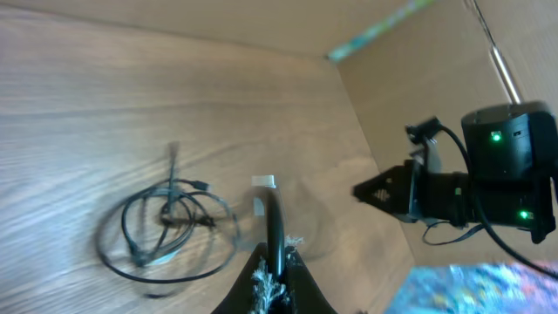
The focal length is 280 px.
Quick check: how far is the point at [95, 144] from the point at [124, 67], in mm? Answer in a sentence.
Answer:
The point at [124, 67] lies at a distance from the point at [95, 144] of about 153 millimeters.
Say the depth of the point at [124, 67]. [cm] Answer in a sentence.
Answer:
Looking through the camera, the point at [124, 67] is about 48.7 centimeters away.
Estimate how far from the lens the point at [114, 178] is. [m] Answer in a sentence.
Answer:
In camera coordinates, the point at [114, 178] has a depth of 0.421 meters.
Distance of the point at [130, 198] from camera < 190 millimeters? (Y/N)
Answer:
N
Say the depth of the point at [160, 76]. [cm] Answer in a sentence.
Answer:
The z-distance from the camera to the point at [160, 76] is 53.3 centimeters.
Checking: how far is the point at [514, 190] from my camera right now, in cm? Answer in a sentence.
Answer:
The camera sees the point at [514, 190] at a depth of 27.9 centimeters.
